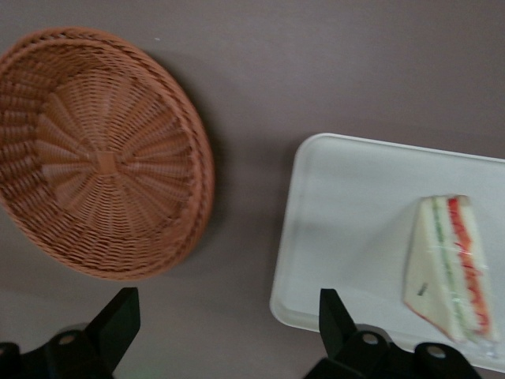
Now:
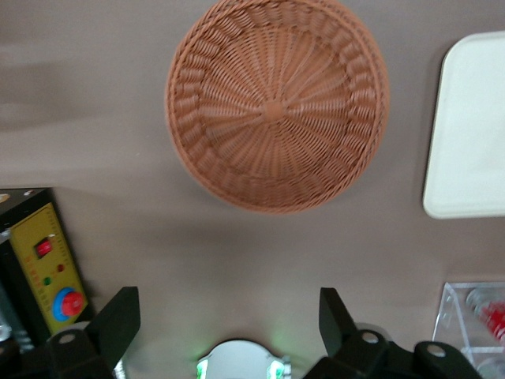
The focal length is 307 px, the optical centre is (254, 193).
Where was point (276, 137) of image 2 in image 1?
[112, 191]
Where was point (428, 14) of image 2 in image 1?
[283, 98]
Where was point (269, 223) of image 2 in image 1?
[107, 281]
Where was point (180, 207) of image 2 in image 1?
[15, 239]
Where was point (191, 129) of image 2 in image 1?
[16, 161]
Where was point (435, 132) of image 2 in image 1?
[287, 228]
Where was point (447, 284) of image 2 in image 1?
out of view
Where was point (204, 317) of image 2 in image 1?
hidden
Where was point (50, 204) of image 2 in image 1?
out of view
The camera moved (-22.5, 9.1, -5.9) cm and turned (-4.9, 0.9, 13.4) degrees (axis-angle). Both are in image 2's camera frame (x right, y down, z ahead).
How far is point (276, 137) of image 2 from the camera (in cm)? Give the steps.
Same point in image 1: (112, 191)
Lens distortion: small
Corrected for the turn = (112, 191) rotated by (4.9, -0.9, -13.4) degrees = (107, 199)
Parallax in x = 107 − 276 = -169 px
Pixels from centre = 107 − 254 = -147 px
Depth = (focal length × move right − pixels from centre × move ahead) / parallax = (307 × (-22.5) − (-147) × (-5.9)) / (-169) = (-6907.5 − 867.3) / (-169) = -7774.8 / (-169) = 46.0 cm
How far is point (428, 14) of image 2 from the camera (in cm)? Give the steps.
Same point in image 1: (283, 98)
Lens distortion: small
Corrected for the turn = (283, 98) rotated by (4.9, -0.9, -13.4) degrees = (252, 65)
Parallax in x = 252 − 428 = -176 px
Pixels from centre = 252 − 254 = -2 px
Depth = (focal length × move right − pixels from centre × move ahead) / parallax = (307 × (-22.5) − (-2) × (-5.9)) / (-176) = (-6907.5 − 11.8) / (-176) = -6919.3 / (-176) = 39.3 cm
